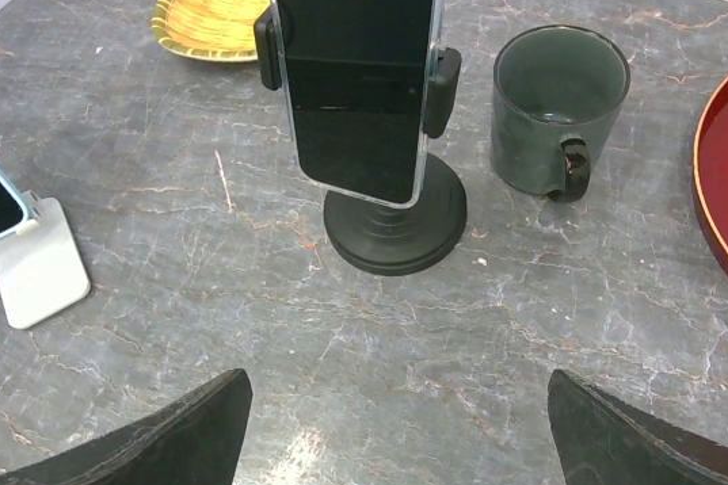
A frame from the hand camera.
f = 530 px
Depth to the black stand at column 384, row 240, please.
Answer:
About 39.3 centimetres
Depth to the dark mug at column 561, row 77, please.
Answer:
About 39.8 centimetres
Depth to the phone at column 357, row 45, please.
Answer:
About 23.0 centimetres
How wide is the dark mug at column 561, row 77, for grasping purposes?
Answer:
About 8.2 centimetres
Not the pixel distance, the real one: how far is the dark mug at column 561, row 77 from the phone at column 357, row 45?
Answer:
About 22.6 centimetres
